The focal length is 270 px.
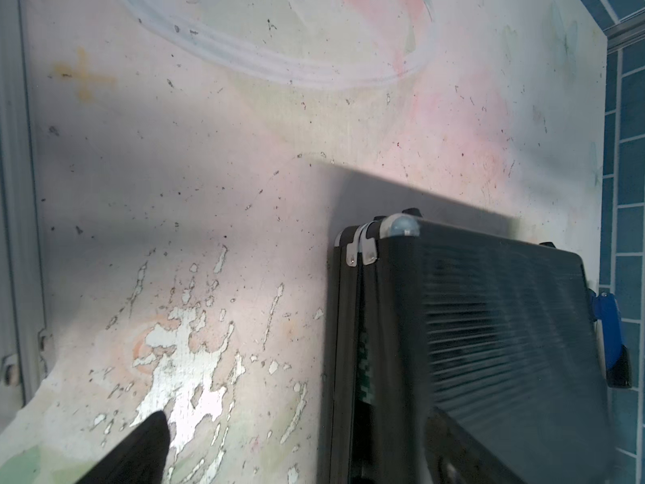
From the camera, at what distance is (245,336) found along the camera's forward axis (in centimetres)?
16.8

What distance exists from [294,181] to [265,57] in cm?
7.6

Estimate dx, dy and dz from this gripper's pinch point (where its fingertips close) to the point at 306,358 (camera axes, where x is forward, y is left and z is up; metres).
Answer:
(0.100, 0.004, -0.026)

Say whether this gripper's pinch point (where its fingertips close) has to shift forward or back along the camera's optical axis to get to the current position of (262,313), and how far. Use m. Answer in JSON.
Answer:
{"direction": "forward", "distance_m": 0.081}

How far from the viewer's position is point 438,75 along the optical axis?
278 millimetres

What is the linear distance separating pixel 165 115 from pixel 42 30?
0.056 m

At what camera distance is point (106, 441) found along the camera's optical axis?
0.413 feet

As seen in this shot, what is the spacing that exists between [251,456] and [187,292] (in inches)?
4.36

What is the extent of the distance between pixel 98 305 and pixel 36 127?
8.1 centimetres

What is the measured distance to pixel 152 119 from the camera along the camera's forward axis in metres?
0.138

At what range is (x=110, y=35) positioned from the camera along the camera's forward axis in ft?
0.419

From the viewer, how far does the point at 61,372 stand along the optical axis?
0.382 ft

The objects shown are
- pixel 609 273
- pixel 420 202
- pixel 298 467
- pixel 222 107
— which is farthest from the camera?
pixel 609 273

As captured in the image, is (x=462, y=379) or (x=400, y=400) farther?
(x=462, y=379)

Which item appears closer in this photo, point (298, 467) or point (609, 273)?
point (298, 467)

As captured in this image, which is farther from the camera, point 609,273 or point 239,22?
point 609,273

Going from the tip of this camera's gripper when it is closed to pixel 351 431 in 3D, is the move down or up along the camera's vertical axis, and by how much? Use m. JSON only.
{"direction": "down", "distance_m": 0.062}

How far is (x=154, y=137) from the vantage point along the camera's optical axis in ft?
0.455

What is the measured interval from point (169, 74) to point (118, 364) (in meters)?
0.146

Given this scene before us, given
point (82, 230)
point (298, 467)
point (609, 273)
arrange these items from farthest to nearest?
point (609, 273) > point (298, 467) > point (82, 230)

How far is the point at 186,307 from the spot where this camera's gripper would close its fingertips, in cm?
9.1

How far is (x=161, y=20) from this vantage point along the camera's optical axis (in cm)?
14.1

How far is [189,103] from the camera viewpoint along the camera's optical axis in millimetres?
149

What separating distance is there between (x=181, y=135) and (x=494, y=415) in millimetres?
254

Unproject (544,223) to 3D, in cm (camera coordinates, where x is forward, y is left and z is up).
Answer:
(42.6, -32.2, 2.5)

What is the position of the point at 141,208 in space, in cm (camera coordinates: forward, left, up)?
(13.5, 9.6, 1.7)

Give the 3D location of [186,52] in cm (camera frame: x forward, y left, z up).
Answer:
(14.8, 7.7, 9.9)
